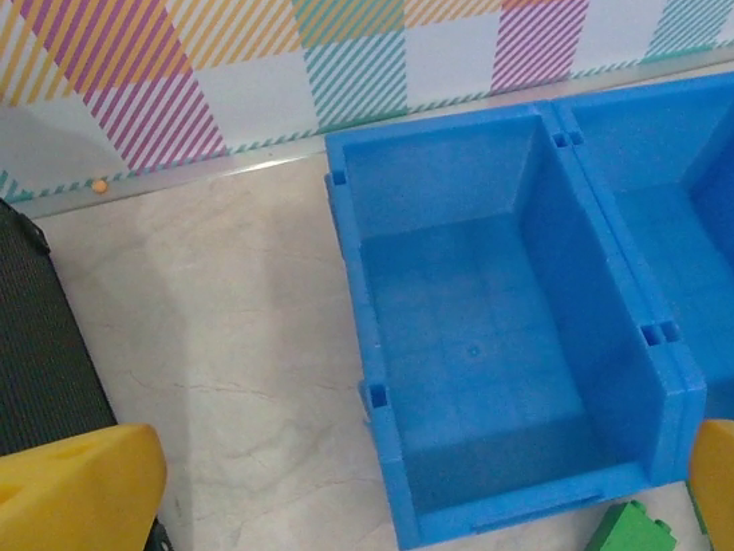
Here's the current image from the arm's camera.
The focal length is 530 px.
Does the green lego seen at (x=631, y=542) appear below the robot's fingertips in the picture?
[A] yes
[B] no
A
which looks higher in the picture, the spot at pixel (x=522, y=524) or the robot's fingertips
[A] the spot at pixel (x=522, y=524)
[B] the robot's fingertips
B
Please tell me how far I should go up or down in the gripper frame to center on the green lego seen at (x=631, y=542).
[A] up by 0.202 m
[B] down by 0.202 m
B
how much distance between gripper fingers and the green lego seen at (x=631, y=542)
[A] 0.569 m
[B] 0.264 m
B
